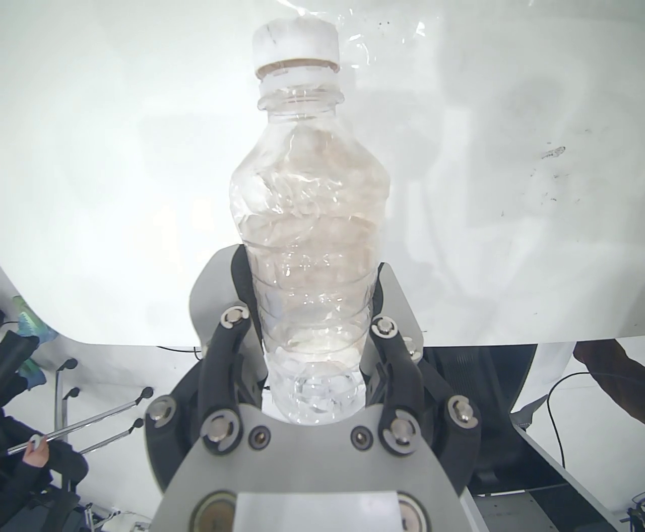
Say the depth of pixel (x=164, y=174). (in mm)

about 145 millimetres

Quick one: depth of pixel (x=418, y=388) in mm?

about 72 millimetres

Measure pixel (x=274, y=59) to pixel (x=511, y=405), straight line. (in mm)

about 886 millimetres

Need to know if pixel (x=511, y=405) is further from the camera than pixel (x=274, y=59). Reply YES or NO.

YES

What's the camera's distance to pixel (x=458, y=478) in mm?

about 58 millimetres

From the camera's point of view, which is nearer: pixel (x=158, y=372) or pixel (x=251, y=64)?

pixel (x=251, y=64)

